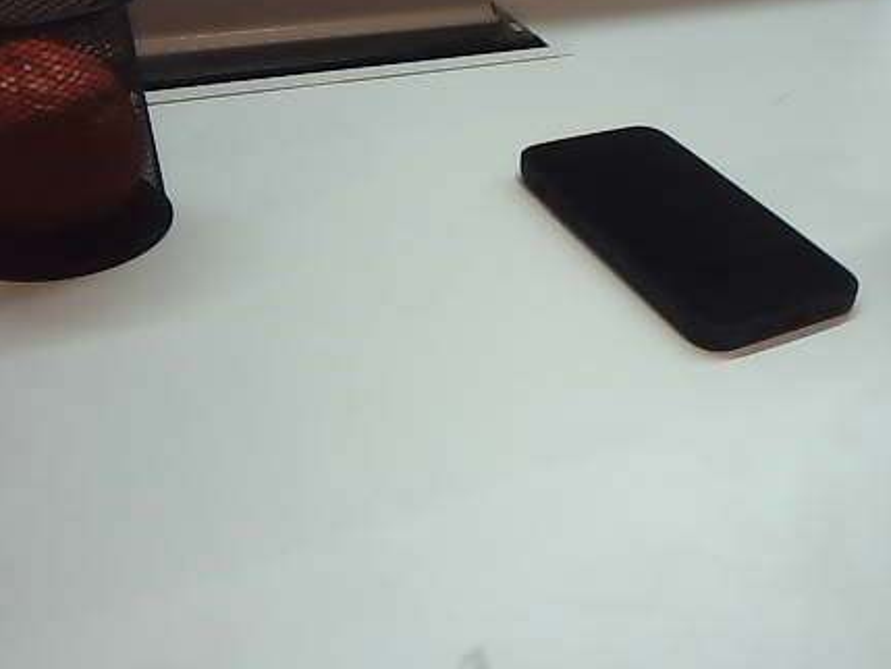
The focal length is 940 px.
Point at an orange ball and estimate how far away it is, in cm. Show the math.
Location: (38, 121)
Edges: (26, 41), (57, 227)
Size in pixels = √((57 - 26)² + (227 - 41)²) = 189 px
True size ≈ 6.8 cm
Depth = focal length × true size / size in pixels = 940 × 6.8 / 189 = 33.8 cm
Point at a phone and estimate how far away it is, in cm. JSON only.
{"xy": [713, 260], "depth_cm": 38.1}
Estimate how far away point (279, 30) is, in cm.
59.0
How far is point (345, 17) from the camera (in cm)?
61.0
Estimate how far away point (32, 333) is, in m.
0.334
